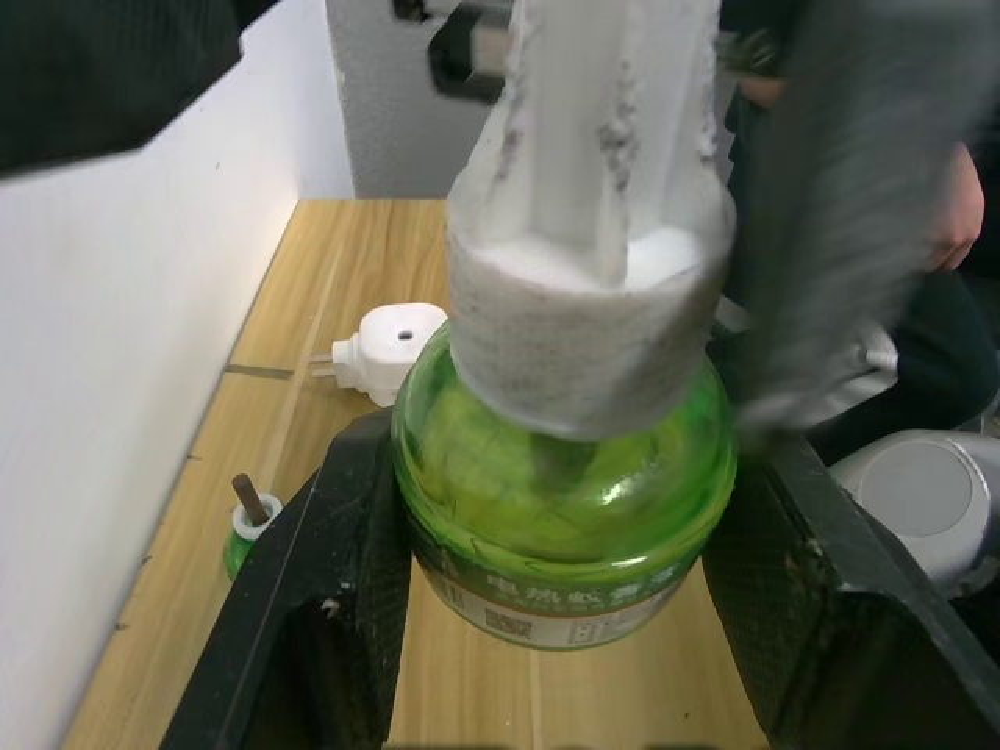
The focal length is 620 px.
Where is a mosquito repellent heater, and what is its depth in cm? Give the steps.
Location: (388, 352)
Opposite edges: (353, 388), (407, 303)
Size in pixels = sqrt((407 - 353)^2 + (388 - 303)^2) = 101 px
True size: about 6.2 cm
Depth = focal length * true size / size in pixels = 620 * 6.2 / 101 = 38.1 cm
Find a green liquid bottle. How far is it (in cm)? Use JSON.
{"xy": [561, 485], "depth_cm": 6.0}
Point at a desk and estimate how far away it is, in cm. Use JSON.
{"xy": [336, 252], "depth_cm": 50.9}
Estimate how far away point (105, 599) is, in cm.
29.6
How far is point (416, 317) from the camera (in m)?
0.386
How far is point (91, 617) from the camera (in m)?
0.288
